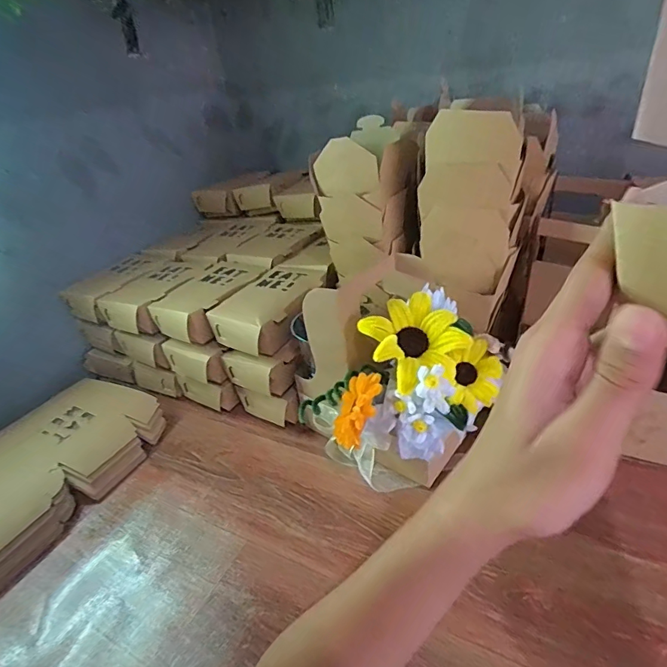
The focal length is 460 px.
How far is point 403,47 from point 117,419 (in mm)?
727

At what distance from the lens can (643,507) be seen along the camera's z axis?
447 millimetres

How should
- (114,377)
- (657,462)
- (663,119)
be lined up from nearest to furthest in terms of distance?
(663,119) < (657,462) < (114,377)

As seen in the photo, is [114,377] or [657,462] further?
[114,377]

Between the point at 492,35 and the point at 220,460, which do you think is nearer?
the point at 220,460

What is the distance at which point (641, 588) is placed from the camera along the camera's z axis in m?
0.390

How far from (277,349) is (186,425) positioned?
18.9 centimetres

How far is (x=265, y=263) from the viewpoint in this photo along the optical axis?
670 millimetres

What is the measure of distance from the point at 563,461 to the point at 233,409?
527 mm

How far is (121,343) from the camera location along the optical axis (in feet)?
2.270

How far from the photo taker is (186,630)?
410mm

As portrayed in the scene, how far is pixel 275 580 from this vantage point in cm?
44.1

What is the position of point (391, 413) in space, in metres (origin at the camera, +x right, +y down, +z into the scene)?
(0.056, 0.078, 0.447)

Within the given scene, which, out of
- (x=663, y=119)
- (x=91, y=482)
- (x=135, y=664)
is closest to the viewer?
(x=663, y=119)

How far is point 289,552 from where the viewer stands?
46.2 cm

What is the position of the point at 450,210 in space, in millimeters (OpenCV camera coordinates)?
(127, -133, 497)

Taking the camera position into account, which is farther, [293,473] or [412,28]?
[412,28]

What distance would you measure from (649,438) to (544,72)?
535 millimetres

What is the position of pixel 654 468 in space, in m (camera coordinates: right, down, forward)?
(0.343, 0.145, 0.492)

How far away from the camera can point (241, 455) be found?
0.586 meters

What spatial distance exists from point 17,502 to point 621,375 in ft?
1.883

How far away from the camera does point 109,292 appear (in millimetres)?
668

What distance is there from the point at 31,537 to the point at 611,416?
562 millimetres
